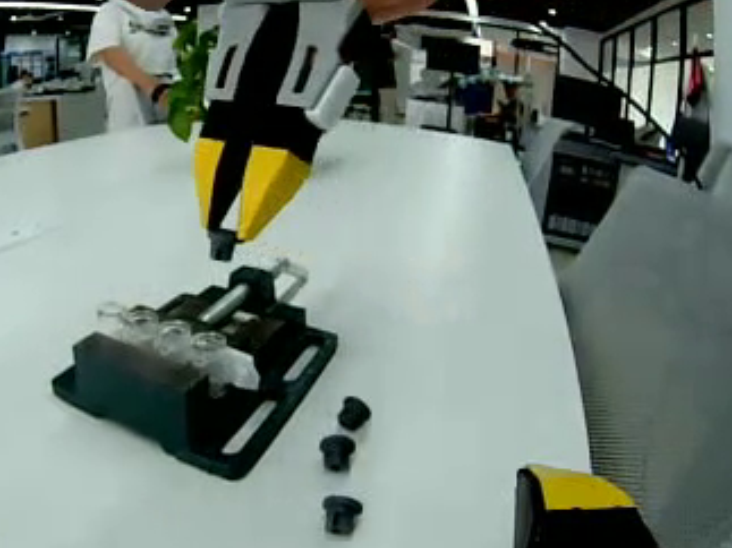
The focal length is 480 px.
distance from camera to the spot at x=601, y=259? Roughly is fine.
45 cm
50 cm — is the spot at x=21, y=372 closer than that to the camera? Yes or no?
yes
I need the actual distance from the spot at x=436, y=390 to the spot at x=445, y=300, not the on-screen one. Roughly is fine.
14 cm
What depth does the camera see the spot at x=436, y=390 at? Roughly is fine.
32 cm
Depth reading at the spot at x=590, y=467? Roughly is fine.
26 cm
